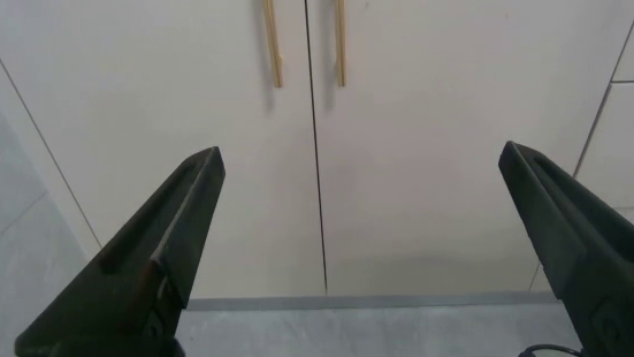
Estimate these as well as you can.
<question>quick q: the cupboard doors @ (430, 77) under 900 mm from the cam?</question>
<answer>Yes</answer>
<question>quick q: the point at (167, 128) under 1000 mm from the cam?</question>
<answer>Yes</answer>
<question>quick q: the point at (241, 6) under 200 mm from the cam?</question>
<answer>No</answer>
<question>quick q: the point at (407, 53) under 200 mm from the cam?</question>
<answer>No</answer>
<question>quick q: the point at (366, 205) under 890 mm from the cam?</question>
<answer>Yes</answer>
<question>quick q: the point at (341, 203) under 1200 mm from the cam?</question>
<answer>Yes</answer>
